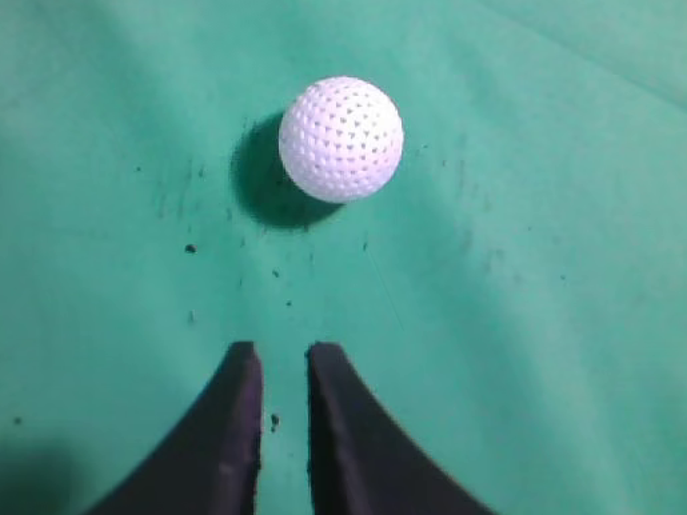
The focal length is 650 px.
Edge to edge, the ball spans 4 cm.
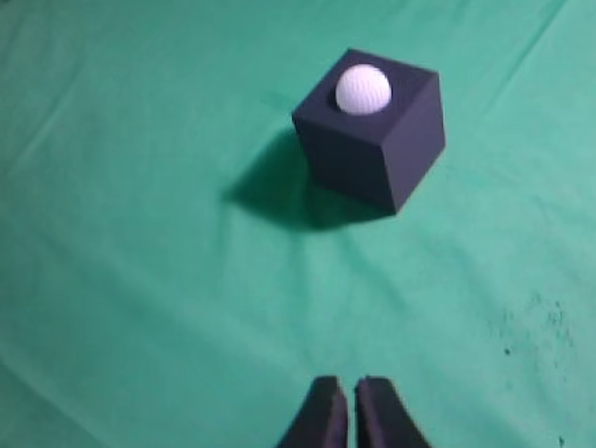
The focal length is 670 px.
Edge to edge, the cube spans 11 cm.
